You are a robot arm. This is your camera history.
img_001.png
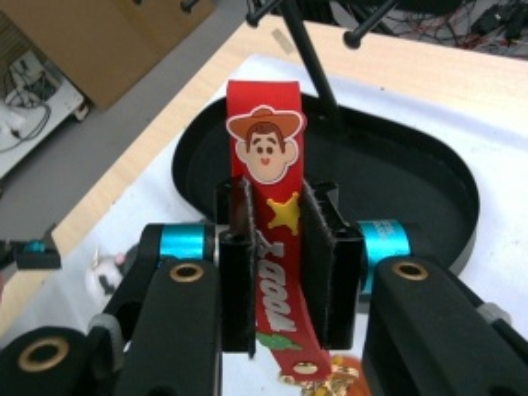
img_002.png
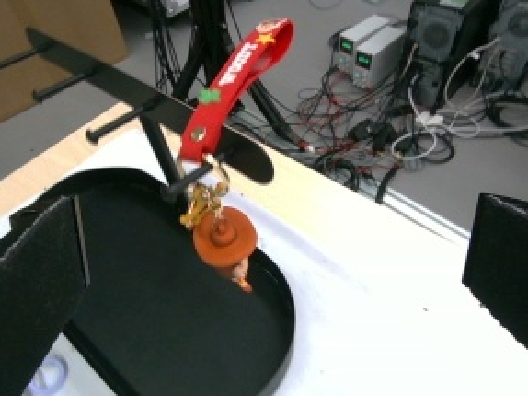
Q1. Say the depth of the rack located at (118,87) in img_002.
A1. 238 mm or so.

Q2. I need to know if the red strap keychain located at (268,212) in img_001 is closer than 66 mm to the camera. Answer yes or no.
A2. No.

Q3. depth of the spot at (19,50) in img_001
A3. Estimated at 1979 mm.

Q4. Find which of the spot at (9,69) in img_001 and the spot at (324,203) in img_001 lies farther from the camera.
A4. The spot at (9,69) in img_001 is further.

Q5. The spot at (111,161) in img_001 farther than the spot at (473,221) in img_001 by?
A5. Approximately 1218 mm.

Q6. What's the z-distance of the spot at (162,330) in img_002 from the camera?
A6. 323 mm.

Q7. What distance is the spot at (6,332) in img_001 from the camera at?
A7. Somewhere near 426 mm.

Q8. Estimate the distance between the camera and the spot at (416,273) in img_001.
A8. The depth is 72 mm.

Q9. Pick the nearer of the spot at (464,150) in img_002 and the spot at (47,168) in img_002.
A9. The spot at (47,168) in img_002.

